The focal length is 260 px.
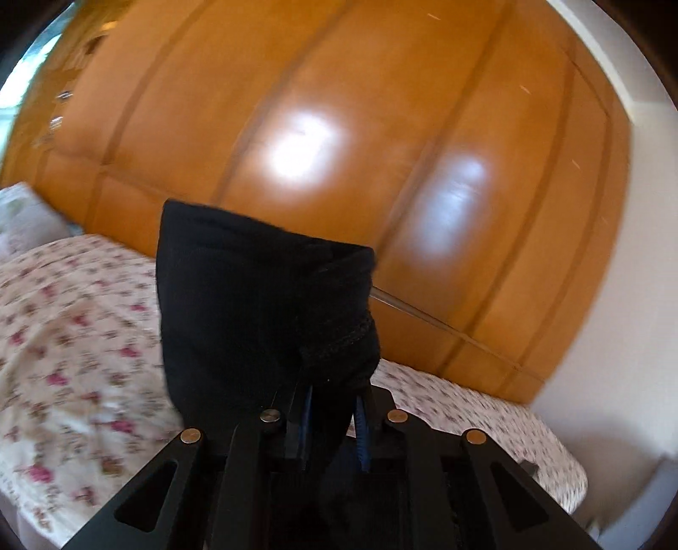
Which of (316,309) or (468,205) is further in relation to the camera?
(468,205)

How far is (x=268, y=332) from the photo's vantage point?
10.3cm

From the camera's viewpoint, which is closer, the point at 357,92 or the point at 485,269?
the point at 357,92

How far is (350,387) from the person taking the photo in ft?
0.321

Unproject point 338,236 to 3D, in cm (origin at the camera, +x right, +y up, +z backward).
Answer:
(1.4, 12.9, -58.8)

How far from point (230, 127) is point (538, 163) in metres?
0.900

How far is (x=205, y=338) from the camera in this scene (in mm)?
119

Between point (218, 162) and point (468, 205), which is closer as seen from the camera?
point (218, 162)

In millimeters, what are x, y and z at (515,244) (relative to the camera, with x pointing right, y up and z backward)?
(560, 147, -645)

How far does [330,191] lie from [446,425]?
594 millimetres

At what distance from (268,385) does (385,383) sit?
1.612 feet

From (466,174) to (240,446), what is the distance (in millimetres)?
719

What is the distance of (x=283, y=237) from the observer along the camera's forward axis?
9.5cm

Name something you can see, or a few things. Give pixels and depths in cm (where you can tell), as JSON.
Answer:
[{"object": "white wall", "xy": [615, 339]}, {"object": "pillow", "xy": [26, 216]}, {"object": "pants", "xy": [254, 305], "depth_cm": 10.3}]

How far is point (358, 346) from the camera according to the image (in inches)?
3.96

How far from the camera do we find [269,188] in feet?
1.746

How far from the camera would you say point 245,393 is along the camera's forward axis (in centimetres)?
12.1

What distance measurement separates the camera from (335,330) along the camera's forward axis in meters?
0.097
